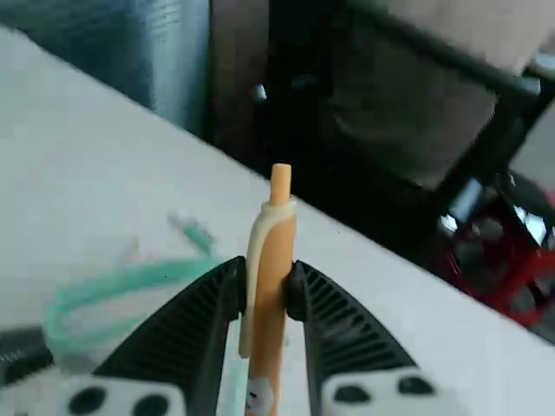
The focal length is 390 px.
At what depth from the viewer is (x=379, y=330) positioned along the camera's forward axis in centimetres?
9.5

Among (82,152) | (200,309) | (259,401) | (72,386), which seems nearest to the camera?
(72,386)

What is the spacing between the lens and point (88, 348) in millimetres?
375

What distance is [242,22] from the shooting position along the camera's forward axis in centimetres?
112.6

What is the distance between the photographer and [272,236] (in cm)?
13.2

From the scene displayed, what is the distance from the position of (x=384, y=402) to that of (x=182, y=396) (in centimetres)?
3.8

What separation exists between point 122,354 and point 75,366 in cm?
33.5

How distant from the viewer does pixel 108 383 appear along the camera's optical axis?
0.246 feet

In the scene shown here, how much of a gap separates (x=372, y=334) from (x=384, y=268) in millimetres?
444

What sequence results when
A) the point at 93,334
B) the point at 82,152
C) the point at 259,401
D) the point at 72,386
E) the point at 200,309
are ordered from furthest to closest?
the point at 82,152 > the point at 93,334 > the point at 259,401 > the point at 200,309 > the point at 72,386

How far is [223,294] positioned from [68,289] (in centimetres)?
36.3

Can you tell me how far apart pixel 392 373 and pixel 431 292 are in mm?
488

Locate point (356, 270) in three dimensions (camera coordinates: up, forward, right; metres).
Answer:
(-0.088, 0.502, 0.107)

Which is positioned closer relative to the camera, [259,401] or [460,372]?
[259,401]

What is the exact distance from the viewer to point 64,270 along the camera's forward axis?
1.381 ft

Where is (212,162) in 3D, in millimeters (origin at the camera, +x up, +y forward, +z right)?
(58, 579, -89)

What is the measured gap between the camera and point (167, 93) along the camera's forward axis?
1.195m

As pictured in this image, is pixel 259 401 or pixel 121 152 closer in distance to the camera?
pixel 259 401

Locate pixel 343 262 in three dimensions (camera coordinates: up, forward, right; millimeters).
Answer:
(-78, 506, 92)

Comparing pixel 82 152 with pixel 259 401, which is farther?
pixel 82 152

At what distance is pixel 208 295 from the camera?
109 mm

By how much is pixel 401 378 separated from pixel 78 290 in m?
0.405

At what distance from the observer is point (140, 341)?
9.2cm
